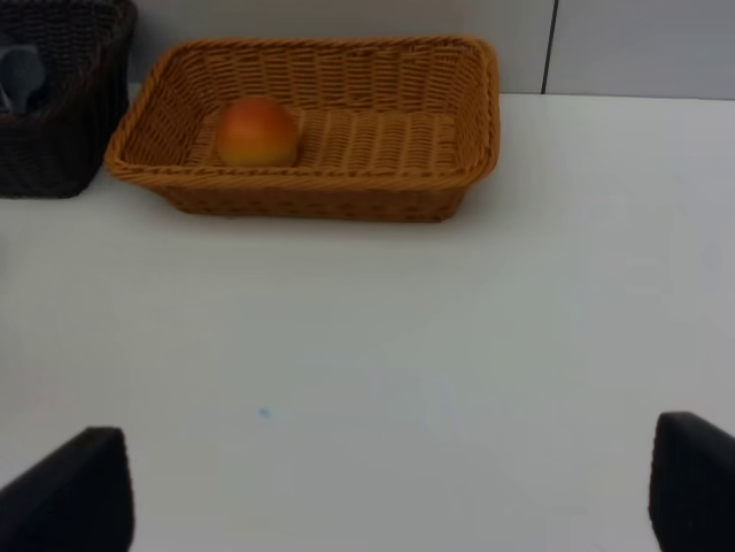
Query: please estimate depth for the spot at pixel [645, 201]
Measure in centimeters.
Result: Roughly 57.3 cm
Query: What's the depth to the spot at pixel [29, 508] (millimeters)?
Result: Roughly 86 mm
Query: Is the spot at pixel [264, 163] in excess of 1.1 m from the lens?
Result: No
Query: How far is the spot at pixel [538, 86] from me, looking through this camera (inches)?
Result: Roughly 26.8 in
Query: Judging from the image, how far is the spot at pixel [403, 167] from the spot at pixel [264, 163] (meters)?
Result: Roughly 0.119 m
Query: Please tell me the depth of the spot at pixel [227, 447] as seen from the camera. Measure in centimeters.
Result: Roughly 43.1 cm
